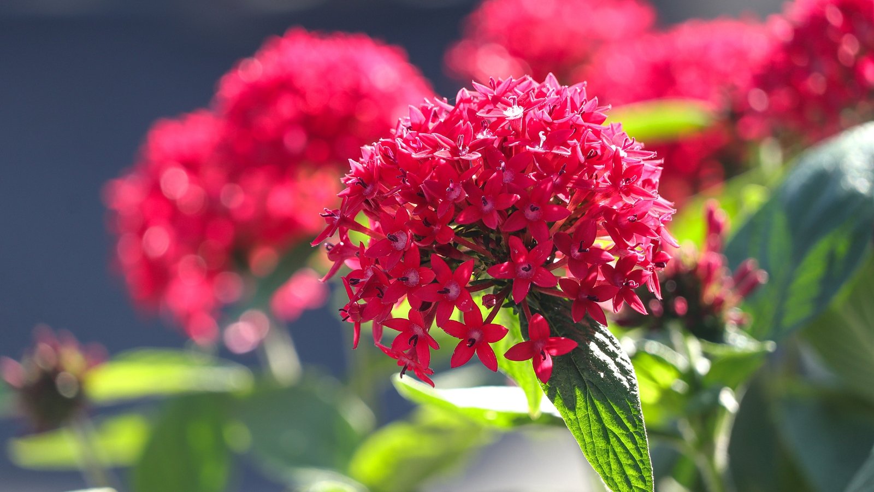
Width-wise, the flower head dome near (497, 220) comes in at 7.1 centimetres.
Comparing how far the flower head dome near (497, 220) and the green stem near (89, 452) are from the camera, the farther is the green stem.
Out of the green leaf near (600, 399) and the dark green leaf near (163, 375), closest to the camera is the green leaf.
